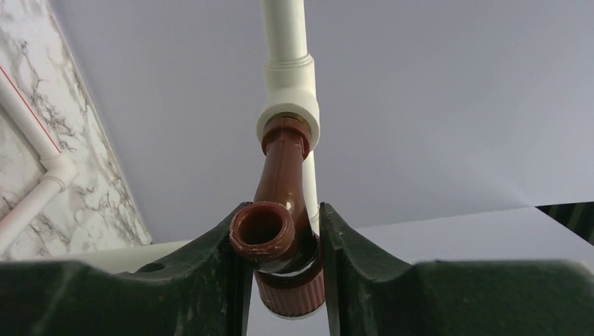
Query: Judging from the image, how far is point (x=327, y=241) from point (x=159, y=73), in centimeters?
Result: approximately 56.7 centimeters
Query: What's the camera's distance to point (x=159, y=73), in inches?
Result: approximately 22.0 inches
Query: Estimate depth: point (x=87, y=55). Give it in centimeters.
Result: approximately 54.3 centimeters
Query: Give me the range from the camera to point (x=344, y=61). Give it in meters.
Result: approximately 0.561 meters
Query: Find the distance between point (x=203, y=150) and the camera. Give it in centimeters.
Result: approximately 63.3 centimeters
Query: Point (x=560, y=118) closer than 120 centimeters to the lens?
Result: yes
